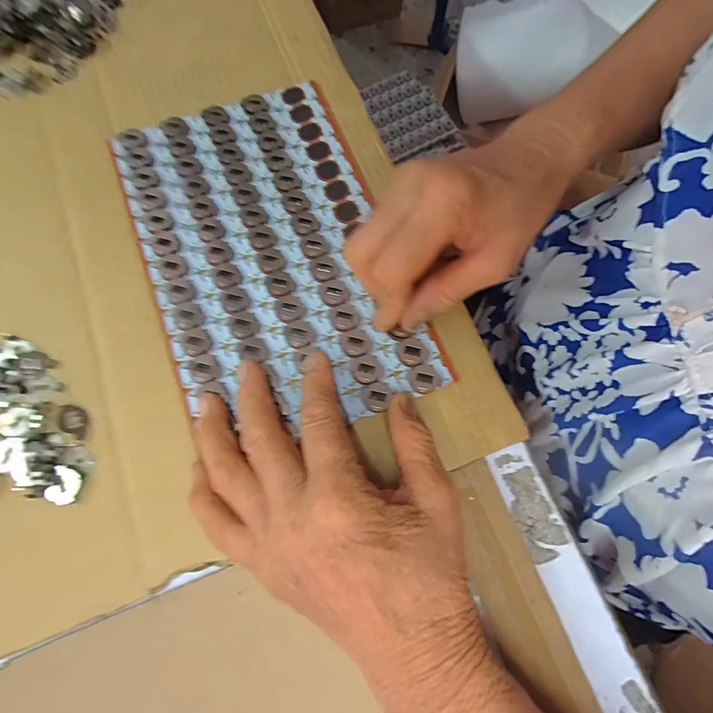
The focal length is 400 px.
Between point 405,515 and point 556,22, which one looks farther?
point 556,22

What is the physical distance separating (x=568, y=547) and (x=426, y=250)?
0.590ft

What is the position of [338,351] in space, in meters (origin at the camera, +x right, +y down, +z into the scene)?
(-0.011, -0.003, 0.244)

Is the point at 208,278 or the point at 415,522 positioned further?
the point at 208,278

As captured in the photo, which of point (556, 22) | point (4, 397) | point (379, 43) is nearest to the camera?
point (4, 397)

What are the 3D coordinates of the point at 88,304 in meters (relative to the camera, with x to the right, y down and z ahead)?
(-0.169, -0.033, 0.251)

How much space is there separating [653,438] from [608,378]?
1.59 inches

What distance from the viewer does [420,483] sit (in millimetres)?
191

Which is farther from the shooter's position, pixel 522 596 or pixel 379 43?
pixel 379 43

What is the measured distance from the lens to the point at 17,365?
0.24 meters

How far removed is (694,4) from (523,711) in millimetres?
405

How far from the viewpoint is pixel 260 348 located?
0.791 ft

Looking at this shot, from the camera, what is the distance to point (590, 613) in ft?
0.69

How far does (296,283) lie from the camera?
25.6 cm

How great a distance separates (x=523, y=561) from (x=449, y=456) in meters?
0.07

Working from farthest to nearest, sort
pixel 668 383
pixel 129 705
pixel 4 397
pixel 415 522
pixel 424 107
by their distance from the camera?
pixel 424 107 > pixel 129 705 > pixel 4 397 > pixel 668 383 > pixel 415 522

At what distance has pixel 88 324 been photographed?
0.815 feet

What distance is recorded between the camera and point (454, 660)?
15.7cm

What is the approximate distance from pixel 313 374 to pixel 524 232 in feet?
0.44

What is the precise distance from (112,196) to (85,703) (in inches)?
15.10

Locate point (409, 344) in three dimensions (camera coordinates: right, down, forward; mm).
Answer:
(32, -7, 242)

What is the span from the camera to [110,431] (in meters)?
0.23

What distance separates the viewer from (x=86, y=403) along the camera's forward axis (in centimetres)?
23.6
